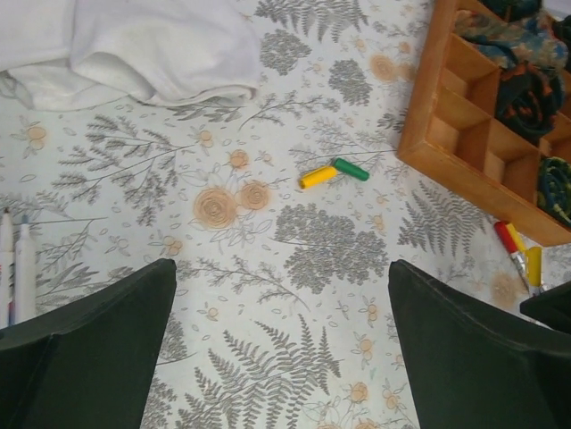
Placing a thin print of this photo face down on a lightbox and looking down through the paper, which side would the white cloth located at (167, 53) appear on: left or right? Right
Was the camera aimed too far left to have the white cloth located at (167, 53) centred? No
